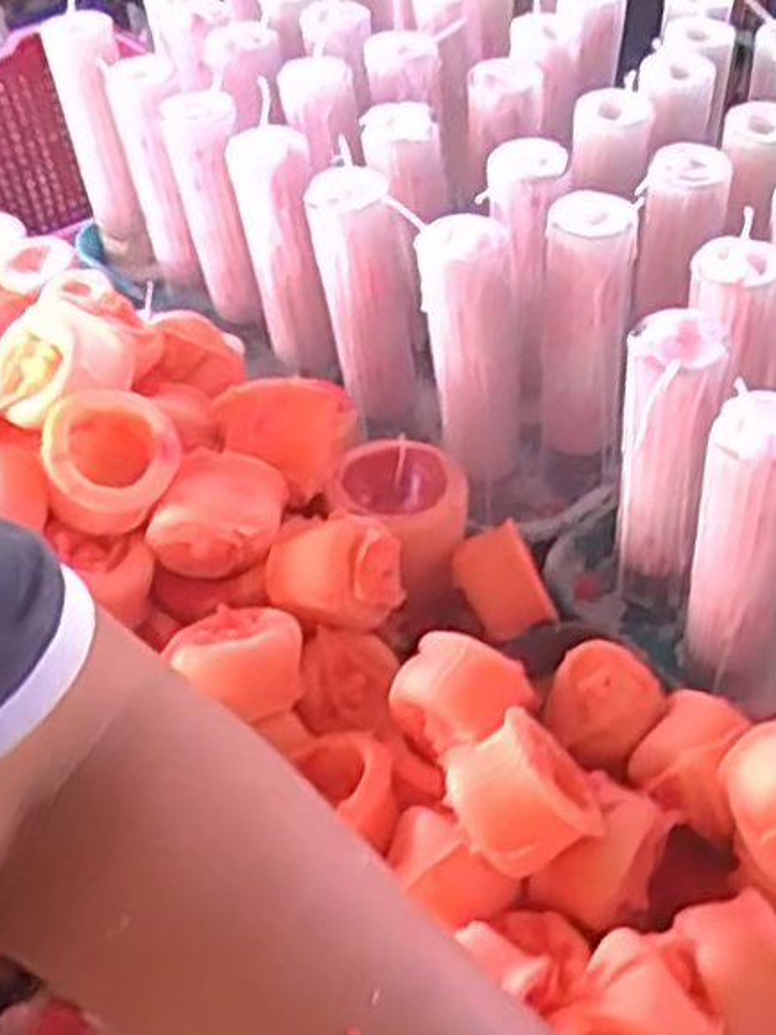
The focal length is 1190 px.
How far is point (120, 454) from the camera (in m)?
0.493
